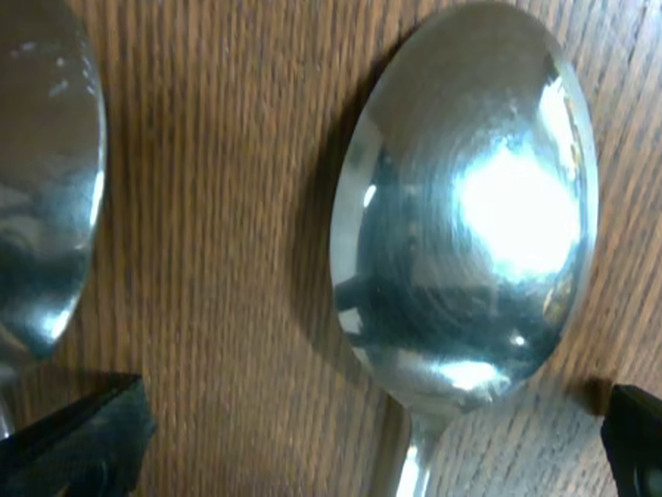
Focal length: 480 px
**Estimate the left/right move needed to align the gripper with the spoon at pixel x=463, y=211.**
Right 0.5 in

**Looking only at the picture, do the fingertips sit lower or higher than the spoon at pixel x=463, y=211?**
Lower

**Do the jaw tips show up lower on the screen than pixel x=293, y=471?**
No

